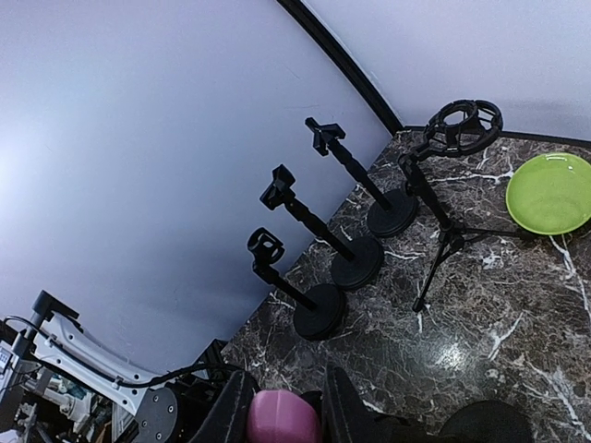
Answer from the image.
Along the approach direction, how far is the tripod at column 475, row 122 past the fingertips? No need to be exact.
25 centimeters
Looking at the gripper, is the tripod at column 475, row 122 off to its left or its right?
right
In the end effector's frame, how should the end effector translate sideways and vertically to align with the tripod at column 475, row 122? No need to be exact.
right: 20 centimeters / up: 6 centimeters
